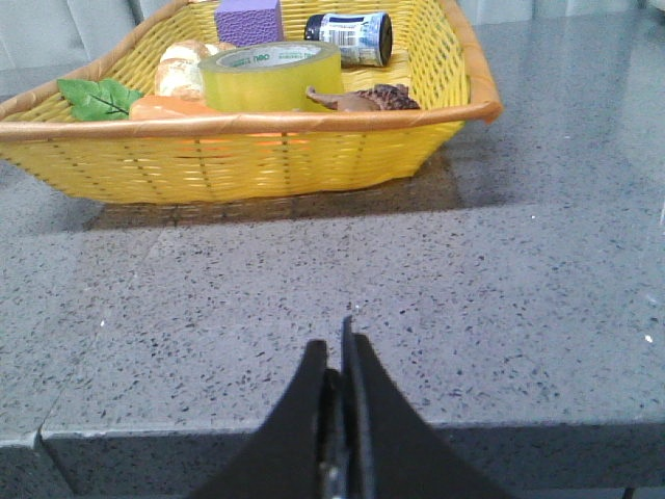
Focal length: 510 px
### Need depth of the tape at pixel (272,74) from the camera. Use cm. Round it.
36 centimetres

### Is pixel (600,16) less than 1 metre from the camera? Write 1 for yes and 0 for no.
1

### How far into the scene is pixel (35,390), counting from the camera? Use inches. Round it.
8 inches

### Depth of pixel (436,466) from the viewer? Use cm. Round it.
7 centimetres

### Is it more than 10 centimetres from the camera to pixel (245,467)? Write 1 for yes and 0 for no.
0

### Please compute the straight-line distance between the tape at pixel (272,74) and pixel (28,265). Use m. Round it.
0.20 metres

